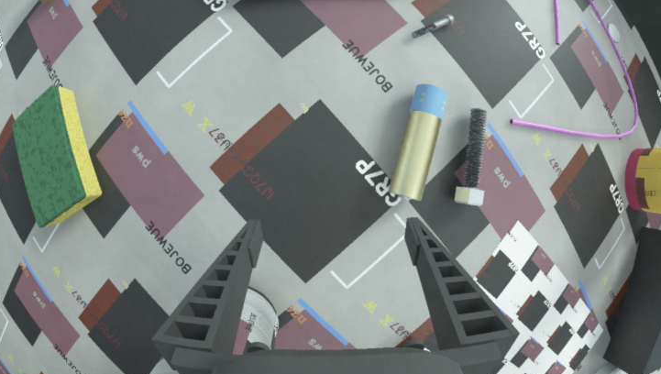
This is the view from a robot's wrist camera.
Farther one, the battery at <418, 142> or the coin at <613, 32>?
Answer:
the coin
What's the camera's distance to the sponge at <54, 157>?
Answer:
Roughly 15.3 cm.
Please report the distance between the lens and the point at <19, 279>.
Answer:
I'd estimate 17.6 cm.
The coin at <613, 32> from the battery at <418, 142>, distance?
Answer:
Estimated: 29.0 cm.
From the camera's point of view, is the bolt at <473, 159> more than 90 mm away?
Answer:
Yep.
